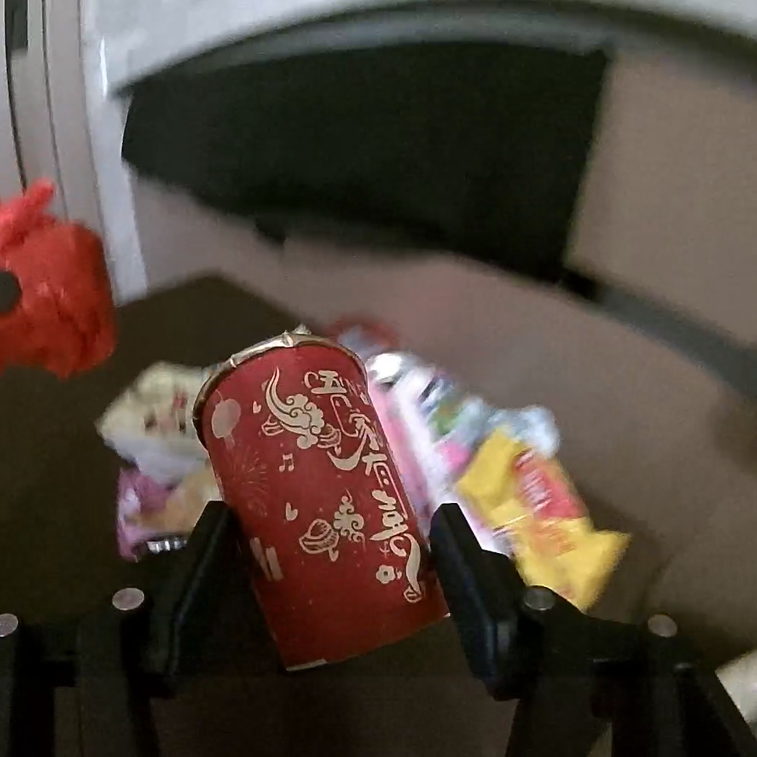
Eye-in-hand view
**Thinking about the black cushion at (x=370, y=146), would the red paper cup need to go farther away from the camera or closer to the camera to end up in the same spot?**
farther

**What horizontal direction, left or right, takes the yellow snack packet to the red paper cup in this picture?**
left

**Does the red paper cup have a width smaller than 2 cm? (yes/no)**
no

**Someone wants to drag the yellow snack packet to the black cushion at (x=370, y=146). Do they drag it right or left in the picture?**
left

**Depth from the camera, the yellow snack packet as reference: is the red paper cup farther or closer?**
closer

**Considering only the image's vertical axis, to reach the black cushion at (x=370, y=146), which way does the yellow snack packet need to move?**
up

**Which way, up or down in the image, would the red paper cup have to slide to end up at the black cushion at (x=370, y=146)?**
up

